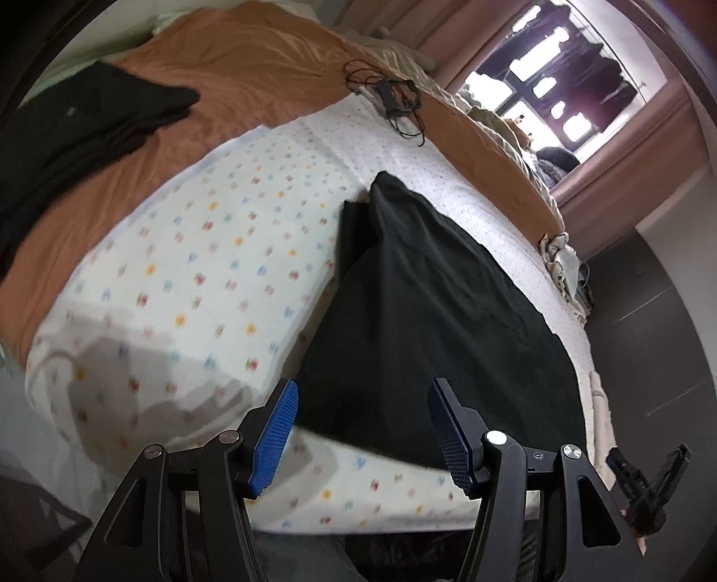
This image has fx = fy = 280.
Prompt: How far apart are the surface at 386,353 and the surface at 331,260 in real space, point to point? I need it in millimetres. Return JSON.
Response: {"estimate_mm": 107}

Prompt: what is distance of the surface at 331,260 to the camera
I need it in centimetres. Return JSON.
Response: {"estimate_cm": 25.0}

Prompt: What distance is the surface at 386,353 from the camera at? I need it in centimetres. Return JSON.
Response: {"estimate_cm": 19.0}

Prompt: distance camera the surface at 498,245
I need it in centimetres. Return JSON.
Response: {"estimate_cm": 59.1}

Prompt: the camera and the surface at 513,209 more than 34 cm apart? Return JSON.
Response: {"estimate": true}

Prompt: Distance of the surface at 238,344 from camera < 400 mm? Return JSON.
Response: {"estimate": true}

